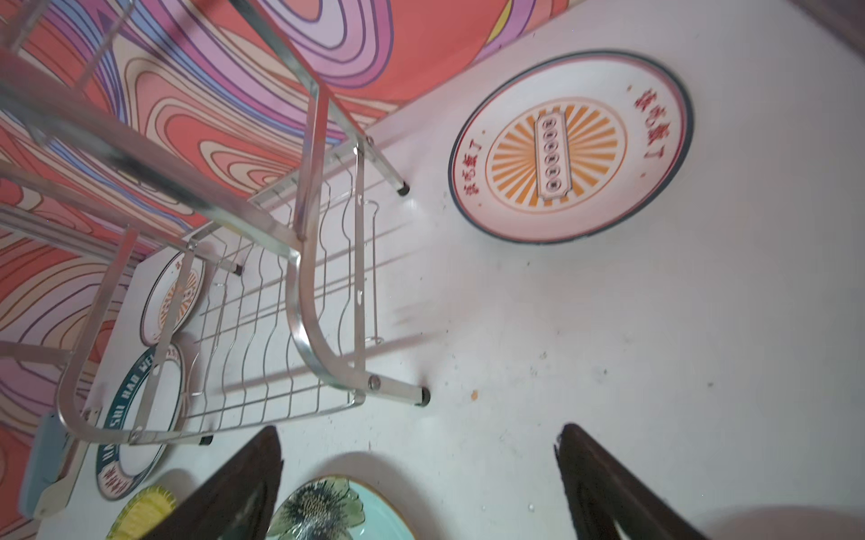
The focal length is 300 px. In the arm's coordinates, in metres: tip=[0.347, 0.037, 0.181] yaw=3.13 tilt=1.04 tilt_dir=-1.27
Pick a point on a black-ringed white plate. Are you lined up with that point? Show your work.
Black-ringed white plate: pixel (572, 145)
Spot straight below the gripper: (517, 442)
Error right in the image ≈ 0.092 m
Error up in the image ≈ 0.232 m
Image right, in the arm's axes = (cos(yaw), sin(yaw)) = (cos(3.13), sin(3.13)) = (-1.000, 0.012)
Image up, in the arm's axes = (-sin(yaw), cos(yaw)) = (-0.012, -1.000)
Move = error right × image right + error up × image up = 0.092 × (-1.000, 0.012) + 0.232 × (-0.012, -1.000) = (-0.095, -0.231) m
New position = tip + move = (0.347, 0.037) + (-0.095, -0.231) = (0.252, -0.194) m
Distance to move = √((-0.095)² + (-0.231)²) = 0.250 m
Lined up (within 0.02 m)? 0.250 ≥ 0.02, so no
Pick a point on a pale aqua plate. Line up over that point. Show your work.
Pale aqua plate: pixel (334, 509)
Spot straight below the gripper: (517, 442)
Error right in the image ≈ -0.162 m
Error up in the image ≈ -0.047 m
Image right, in the arm's axes = (cos(yaw), sin(yaw)) = (cos(3.13), sin(3.13)) = (-1.000, 0.012)
Image up, in the arm's axes = (-sin(yaw), cos(yaw)) = (-0.012, -1.000)
Move = error right × image right + error up × image up = -0.162 × (-1.000, 0.012) + (-0.047) × (-0.012, -1.000) = (0.163, 0.045) m
New position = tip + move = (0.347, 0.037) + (0.163, 0.045) = (0.510, 0.082) m
Distance to move = √(0.163² + 0.045²) = 0.169 m
Lined up before moving (within 0.02 m)? 0.169 ≥ 0.02, so no
